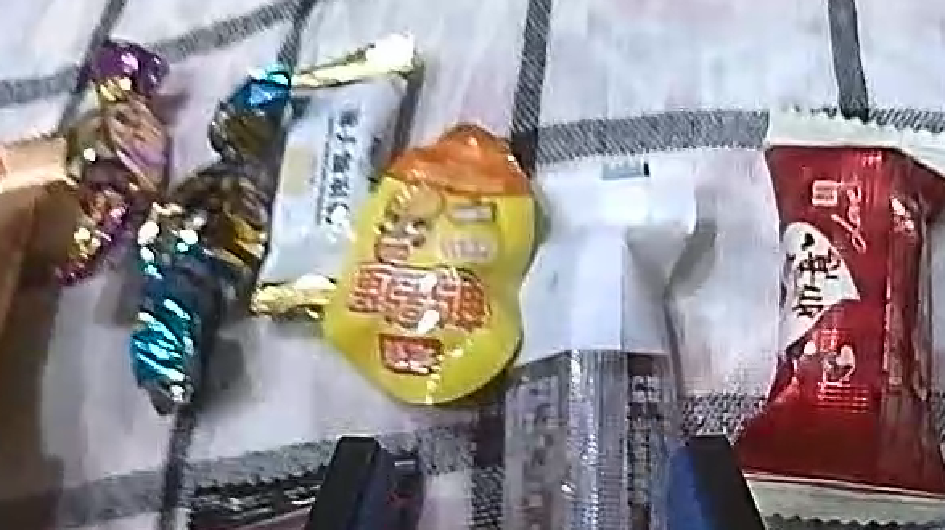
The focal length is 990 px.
Once the photo is flipped left to right, which side of the frame holds the red packet near x=841, y=442, right or left? Answer: Left
If the yellow snack were moved slightly rightward in the frame, would it get farther from the red packet near x=841, y=442 in the image? Answer: No
To drag a selection box from the center of the red packet near x=841, y=442 to the center of the yellow snack in top-origin pixel coordinates, would the y displacement be negative or positive? Answer: Negative
If the photo were a map with north at the top, would the yellow snack be north of the red packet near x=841, y=442? Answer: Yes
